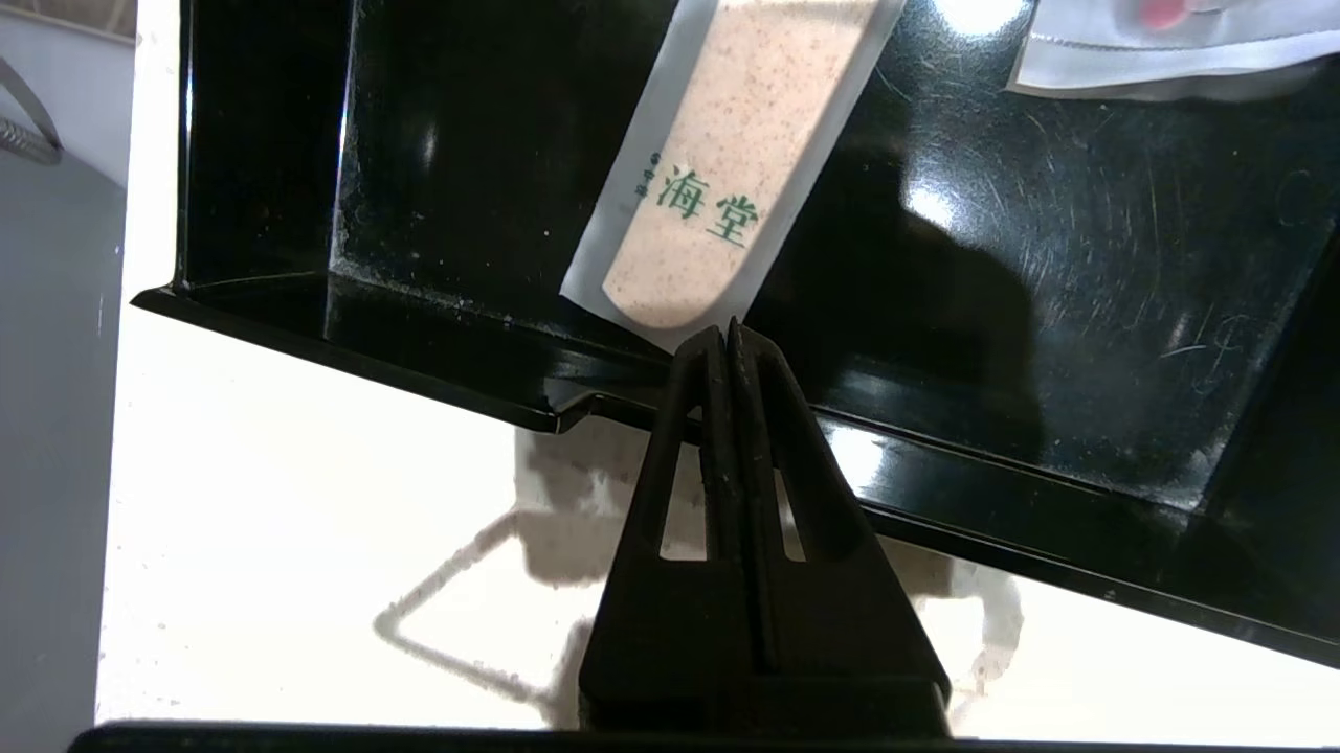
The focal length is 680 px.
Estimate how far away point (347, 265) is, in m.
0.168
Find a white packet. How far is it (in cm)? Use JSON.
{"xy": [657, 228], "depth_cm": 14.9}
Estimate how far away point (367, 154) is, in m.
0.162
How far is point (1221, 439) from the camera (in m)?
0.139
